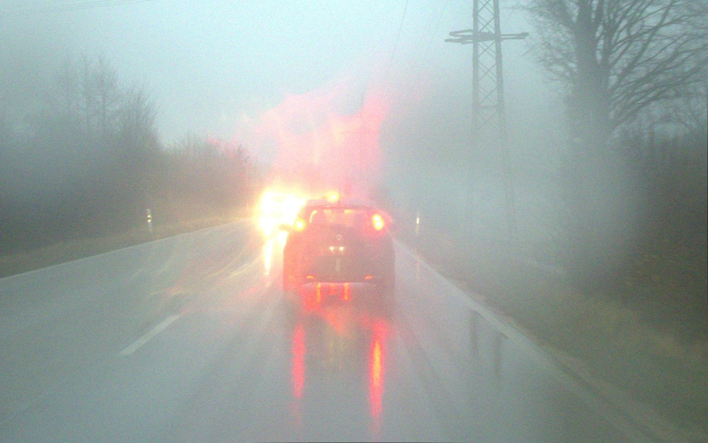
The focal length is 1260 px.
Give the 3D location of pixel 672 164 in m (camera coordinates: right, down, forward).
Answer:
(4.96, -0.81, 19.57)

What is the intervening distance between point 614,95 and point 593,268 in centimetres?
569

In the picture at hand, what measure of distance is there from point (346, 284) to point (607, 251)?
5.52m

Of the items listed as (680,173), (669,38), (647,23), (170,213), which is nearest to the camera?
(680,173)

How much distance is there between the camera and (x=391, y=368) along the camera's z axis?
17.6 meters

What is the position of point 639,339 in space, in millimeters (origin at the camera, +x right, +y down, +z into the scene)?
(2975, 1252, 13036)

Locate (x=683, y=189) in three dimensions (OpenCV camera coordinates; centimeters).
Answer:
(455, -37, 1729)

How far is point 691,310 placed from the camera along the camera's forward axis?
1639cm

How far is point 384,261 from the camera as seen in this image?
17604 millimetres

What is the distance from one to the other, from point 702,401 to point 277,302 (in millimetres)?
8954

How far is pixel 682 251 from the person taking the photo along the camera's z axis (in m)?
16.8

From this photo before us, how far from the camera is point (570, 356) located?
40.9 feet

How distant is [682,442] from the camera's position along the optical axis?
809 cm

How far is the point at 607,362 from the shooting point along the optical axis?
11729 millimetres

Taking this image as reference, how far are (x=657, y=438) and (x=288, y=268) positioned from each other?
992cm

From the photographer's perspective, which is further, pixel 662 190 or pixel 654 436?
pixel 662 190

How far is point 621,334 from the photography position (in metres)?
13.1

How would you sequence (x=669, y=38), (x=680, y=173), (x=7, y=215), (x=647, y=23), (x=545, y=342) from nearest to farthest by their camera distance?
(x=545, y=342) → (x=680, y=173) → (x=647, y=23) → (x=669, y=38) → (x=7, y=215)

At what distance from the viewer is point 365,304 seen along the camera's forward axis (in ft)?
57.5

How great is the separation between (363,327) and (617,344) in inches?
215

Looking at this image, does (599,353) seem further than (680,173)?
No

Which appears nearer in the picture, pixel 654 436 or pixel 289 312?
pixel 654 436

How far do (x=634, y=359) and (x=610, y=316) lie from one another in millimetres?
4254
